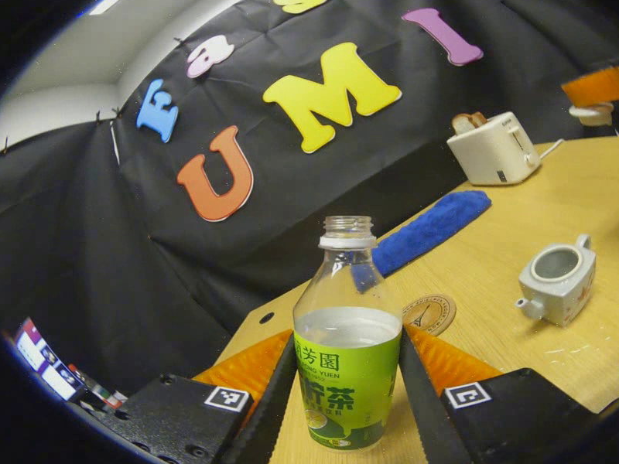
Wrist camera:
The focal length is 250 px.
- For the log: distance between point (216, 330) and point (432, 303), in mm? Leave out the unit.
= 768
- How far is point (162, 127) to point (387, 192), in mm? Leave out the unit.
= 877
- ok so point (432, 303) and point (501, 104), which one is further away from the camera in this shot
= point (501, 104)
